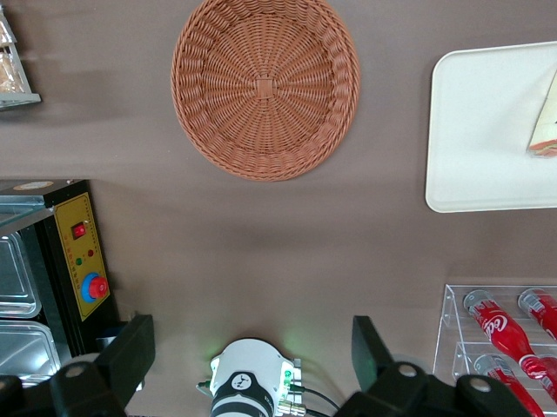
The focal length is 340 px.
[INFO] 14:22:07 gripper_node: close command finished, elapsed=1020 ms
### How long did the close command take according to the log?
The close command took 1020 ms.

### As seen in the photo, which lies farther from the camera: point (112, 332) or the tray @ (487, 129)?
Point (112, 332) lies farther out.

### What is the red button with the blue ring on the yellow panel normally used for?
Switching or stopping the machine

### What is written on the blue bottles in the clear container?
The bottles in the clear container are red, not blue.

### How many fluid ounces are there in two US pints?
Two US pints equal 32 US fluid ounces.

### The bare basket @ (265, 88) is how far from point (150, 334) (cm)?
About 48.6 cm.

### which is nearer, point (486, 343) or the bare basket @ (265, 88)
The bare basket @ (265, 88), I think.

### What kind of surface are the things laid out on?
A plain grey-brown flat surface

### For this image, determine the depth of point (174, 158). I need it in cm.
Its depth is about 62.2 cm.

